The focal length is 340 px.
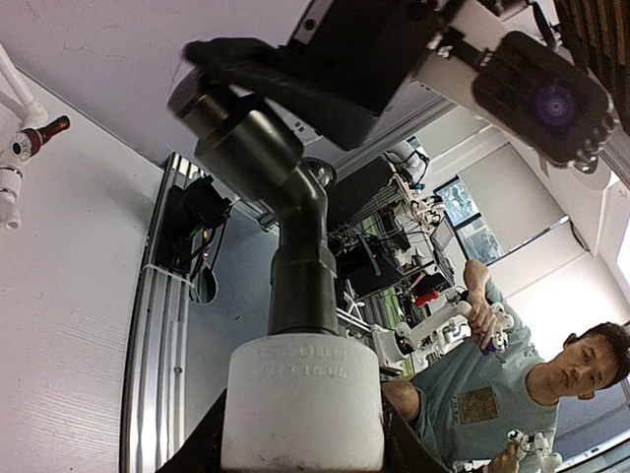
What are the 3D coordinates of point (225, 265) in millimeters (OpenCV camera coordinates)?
(-172, 75, 700)

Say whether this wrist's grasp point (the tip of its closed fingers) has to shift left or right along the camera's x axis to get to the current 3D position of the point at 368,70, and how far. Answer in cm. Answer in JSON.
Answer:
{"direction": "right", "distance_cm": 2.5}

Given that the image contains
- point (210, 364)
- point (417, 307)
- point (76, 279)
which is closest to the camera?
point (76, 279)

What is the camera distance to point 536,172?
458.6 centimetres

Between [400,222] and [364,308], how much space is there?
1.092 m

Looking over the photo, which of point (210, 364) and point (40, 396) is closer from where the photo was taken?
point (40, 396)

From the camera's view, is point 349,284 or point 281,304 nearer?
point 281,304

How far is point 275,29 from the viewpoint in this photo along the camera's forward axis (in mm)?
533

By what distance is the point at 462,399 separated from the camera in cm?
87.9

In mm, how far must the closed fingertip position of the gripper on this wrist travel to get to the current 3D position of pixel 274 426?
44

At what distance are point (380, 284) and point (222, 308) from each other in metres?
2.473

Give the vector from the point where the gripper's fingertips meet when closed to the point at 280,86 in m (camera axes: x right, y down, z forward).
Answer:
(-0.008, -0.096, 0.003)

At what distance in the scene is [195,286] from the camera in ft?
1.962

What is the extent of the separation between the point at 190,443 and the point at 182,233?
1.928 feet

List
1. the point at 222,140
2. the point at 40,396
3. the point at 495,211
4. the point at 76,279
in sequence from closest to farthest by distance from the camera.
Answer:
the point at 222,140
the point at 40,396
the point at 76,279
the point at 495,211

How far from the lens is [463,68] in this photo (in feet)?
0.412

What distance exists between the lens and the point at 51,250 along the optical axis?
39.5cm

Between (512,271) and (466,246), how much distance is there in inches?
36.95

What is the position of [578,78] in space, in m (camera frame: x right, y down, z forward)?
(0.097, -0.054, 0.084)

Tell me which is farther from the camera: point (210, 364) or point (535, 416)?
point (535, 416)

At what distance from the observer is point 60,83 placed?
1.675 ft

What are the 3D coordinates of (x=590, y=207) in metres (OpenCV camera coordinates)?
(3.479, -0.283, 3.083)

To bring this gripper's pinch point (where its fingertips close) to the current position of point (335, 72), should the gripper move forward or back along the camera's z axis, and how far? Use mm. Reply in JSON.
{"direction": "forward", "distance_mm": 40}

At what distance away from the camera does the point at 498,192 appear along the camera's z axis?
5038mm

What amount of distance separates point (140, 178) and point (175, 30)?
302mm

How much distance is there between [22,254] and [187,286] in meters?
0.299

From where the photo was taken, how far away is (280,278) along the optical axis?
9.2cm
